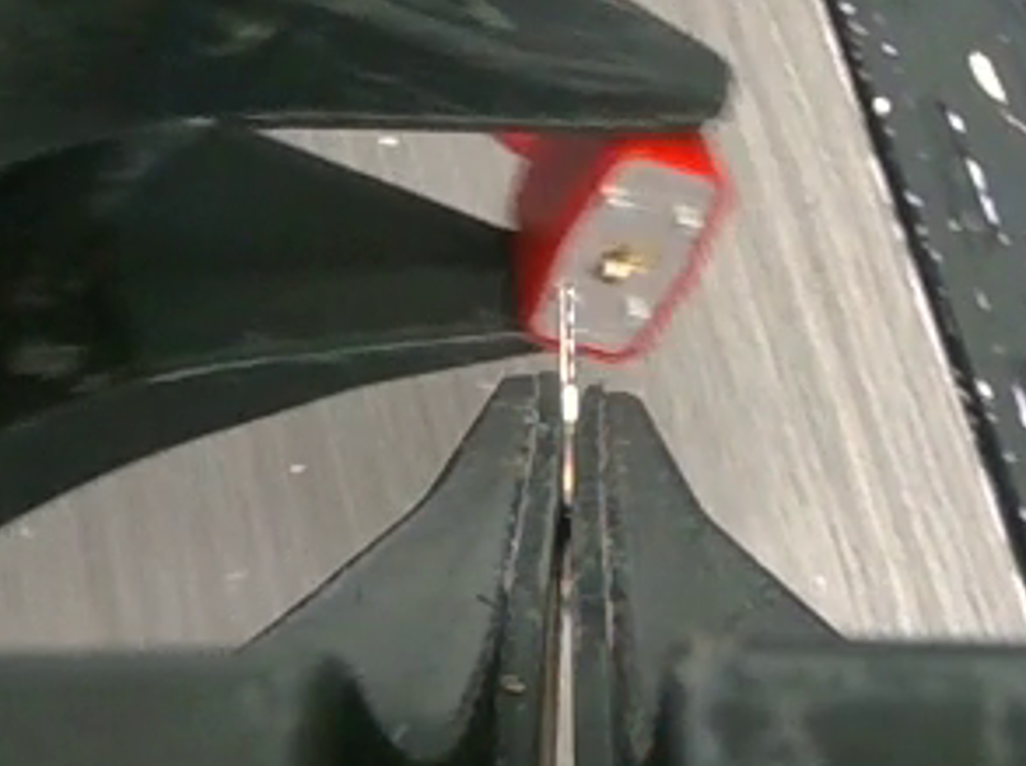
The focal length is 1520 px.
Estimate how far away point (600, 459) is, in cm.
12.2
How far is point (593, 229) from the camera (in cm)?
19.8
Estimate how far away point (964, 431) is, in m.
0.384
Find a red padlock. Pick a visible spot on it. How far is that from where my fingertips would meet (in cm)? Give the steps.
Where the fingertips would meet: at (555, 421), depth ≈ 14.9 cm
Red padlock: at (625, 197), depth ≈ 19.5 cm
Forward = object depth − fingertip depth = 19.5 − 14.9 = 4.6 cm
Right of the fingertips ≈ 0.8 cm
Down from the fingertips ≈ -2.3 cm
Distance = √(forward² + right² + down²) = √(4.6² + 0.8² + (-2.3)²) = 5.2 cm
